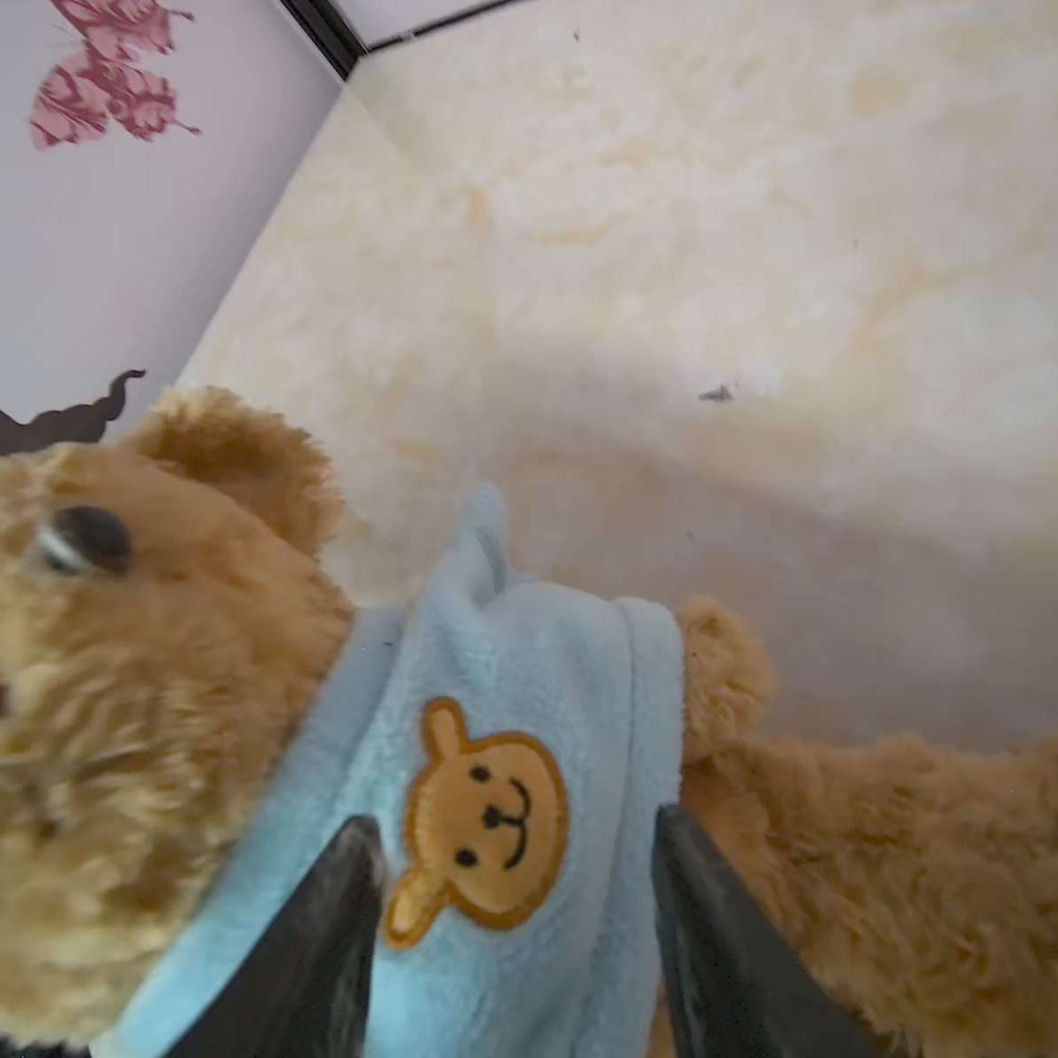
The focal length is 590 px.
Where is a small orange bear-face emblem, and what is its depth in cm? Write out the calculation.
Location: (488, 799)
Endpoints: (407, 821), (564, 850)
Span in the image = sqrt((564 - 407)**2 + (850 - 821)**2) = 160 px
Real span ~ 2.7 cm
Distance from the camera = focal length * real span / span in the image = 590 * 2.7 / 160 = 10.0 cm
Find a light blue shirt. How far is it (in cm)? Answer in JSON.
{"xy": [452, 997], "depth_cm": 9.3}
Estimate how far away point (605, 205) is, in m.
0.33
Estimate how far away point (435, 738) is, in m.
0.10
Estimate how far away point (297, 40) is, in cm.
64.5
